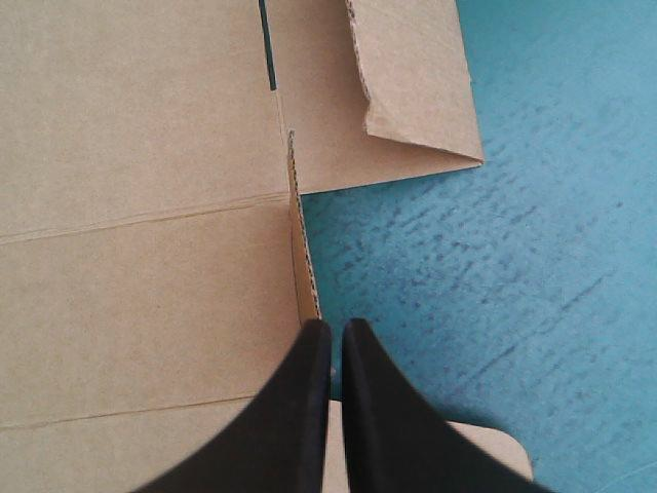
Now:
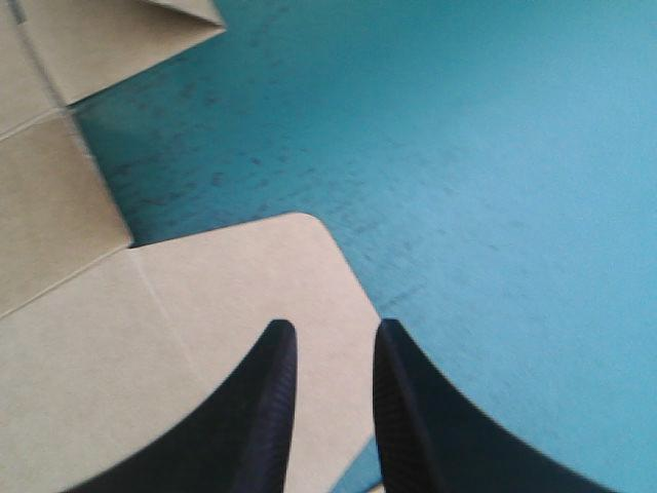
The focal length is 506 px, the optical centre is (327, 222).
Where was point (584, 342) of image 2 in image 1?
out of view
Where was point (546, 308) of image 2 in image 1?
out of view
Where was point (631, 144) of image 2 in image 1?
out of view
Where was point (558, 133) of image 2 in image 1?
out of view
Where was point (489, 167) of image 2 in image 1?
out of view
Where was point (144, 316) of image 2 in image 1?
hidden
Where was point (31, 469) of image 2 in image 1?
out of view
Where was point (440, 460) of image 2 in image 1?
on the gripper
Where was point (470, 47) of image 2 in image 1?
out of view
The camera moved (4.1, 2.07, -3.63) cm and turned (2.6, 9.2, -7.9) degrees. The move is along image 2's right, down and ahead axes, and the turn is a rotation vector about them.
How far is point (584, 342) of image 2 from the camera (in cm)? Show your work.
Match in image 1: out of view, so can't triangulate
Estimated depth ~ 31.0 cm
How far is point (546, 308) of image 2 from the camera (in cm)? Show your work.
Match in image 1: out of view, so can't triangulate
Estimated depth ~ 31.1 cm
